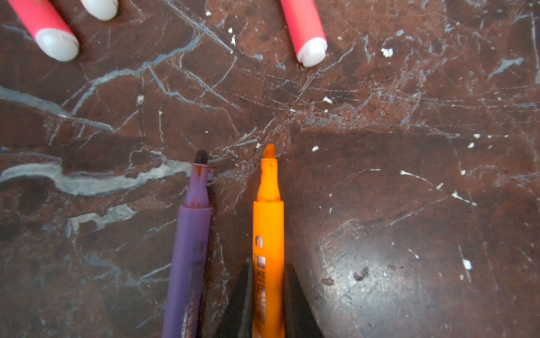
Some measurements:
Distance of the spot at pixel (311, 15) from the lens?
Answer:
0.093 meters
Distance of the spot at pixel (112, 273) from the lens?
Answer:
0.098 meters
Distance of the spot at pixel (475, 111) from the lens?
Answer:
0.103 meters
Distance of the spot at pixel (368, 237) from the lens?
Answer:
0.100 meters
